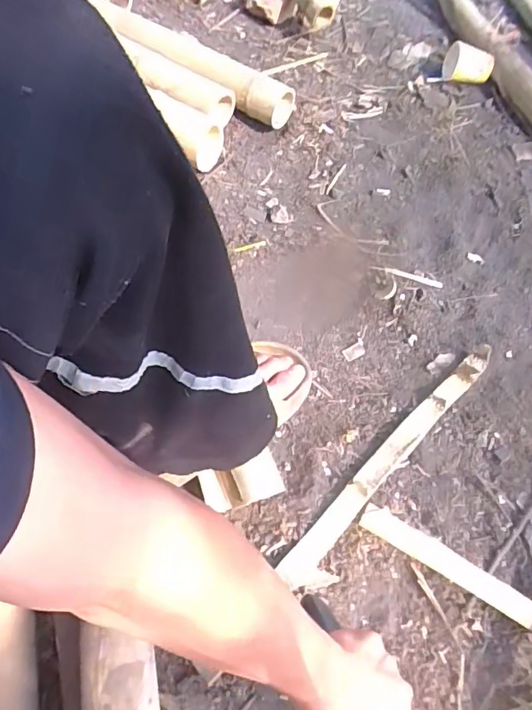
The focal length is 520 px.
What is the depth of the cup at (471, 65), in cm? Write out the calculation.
Edges: (442, 62), (494, 62)
Real size ≈ 10.3 cm
Apparent size = 494 − 442 = 52 px
Depth = focal length × real size / apparent size = 520 × 10.3 / 52 = 103.0 cm
